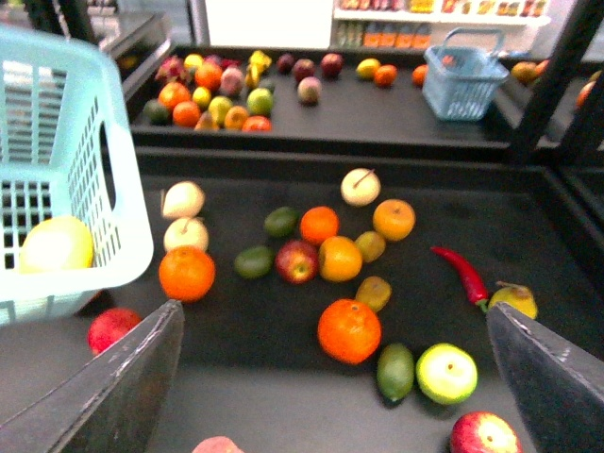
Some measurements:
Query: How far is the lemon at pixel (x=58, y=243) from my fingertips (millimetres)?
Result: About 372 mm straight-line.
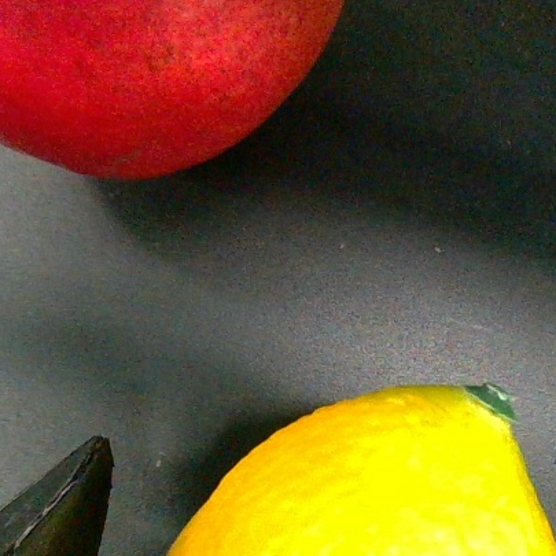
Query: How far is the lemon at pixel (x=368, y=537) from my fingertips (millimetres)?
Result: About 35 mm straight-line.
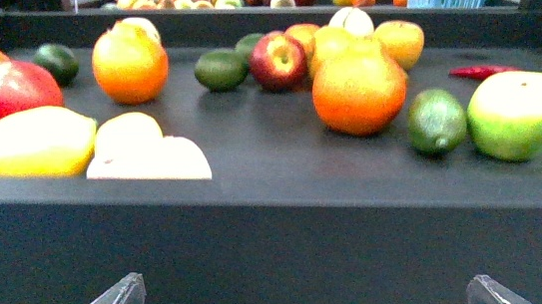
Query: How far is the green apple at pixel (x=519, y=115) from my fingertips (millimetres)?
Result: About 321 mm straight-line.
